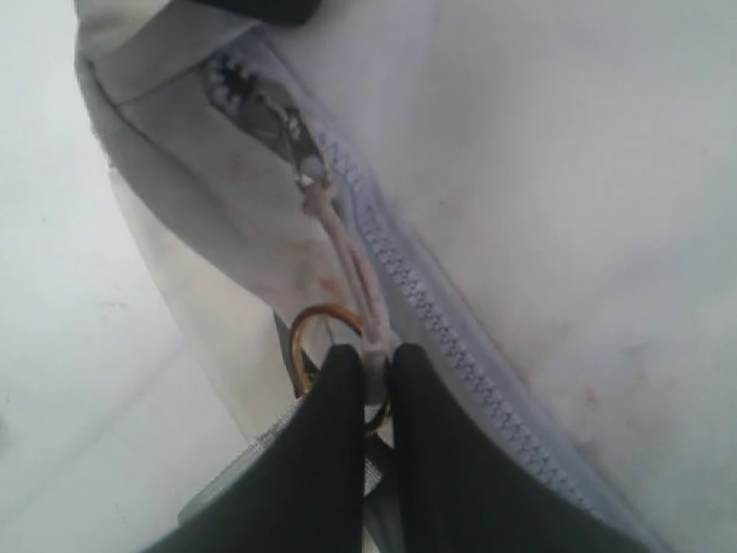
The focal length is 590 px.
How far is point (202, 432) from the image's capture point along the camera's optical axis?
0.847 ft

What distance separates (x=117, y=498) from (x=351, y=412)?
209 millimetres

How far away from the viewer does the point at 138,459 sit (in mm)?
259

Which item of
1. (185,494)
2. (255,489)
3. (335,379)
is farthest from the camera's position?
(185,494)

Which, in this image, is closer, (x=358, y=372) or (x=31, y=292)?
(x=358, y=372)

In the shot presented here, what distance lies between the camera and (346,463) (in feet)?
0.266

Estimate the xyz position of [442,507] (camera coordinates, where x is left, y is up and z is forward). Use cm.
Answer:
(-0.8, -2.6, 6.8)

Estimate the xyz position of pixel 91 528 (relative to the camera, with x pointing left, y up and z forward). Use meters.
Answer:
(0.118, -0.107, 0.259)

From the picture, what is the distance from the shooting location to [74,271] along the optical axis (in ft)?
0.864

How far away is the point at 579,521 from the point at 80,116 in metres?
0.271

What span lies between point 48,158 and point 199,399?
0.128 meters

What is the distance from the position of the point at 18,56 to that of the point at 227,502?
0.276 m

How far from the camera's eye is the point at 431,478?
76mm

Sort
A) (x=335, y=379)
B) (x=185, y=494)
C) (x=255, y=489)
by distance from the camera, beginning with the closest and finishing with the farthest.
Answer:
(x=255, y=489) < (x=335, y=379) < (x=185, y=494)

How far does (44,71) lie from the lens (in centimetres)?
26.7

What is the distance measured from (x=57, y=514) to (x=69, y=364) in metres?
0.064

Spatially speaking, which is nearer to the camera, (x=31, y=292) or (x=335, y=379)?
(x=335, y=379)

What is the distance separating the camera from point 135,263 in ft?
0.859

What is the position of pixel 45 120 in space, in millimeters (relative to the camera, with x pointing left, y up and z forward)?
(146, 71, 267)

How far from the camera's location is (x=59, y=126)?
26.6cm

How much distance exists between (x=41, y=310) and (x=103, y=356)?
35 mm

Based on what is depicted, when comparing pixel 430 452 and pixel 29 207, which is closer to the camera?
pixel 430 452

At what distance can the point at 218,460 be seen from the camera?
25.8 centimetres
